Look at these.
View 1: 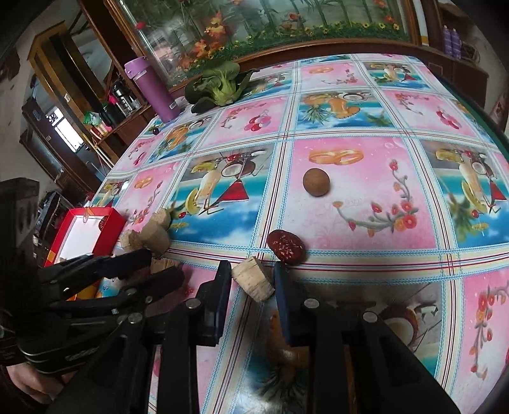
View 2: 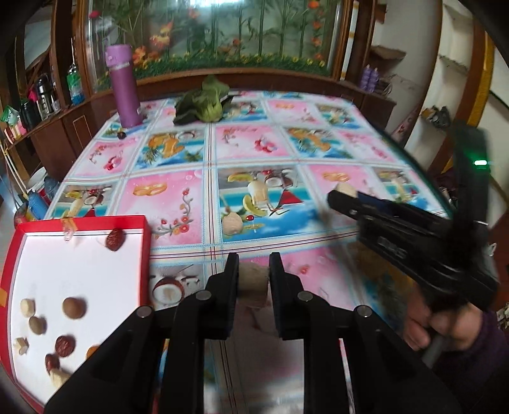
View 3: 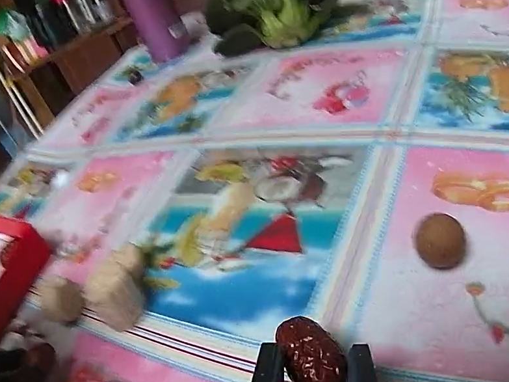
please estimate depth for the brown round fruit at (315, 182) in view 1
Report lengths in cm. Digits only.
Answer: 13.9
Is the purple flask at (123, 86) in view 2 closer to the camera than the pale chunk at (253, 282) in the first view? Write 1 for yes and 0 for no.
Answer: 0
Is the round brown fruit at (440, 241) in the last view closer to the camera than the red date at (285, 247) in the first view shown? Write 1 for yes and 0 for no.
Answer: 0
